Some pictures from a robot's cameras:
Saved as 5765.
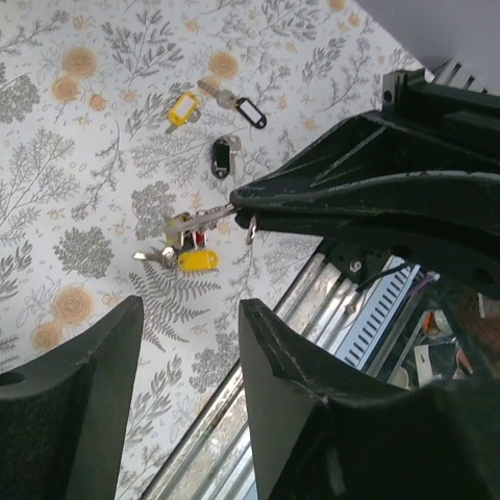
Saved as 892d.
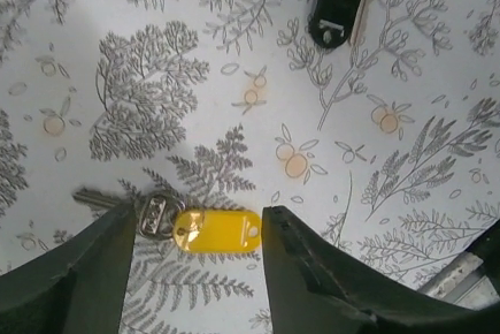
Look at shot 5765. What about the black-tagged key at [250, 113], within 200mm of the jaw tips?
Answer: no
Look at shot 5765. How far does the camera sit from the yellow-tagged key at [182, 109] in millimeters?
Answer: 495mm
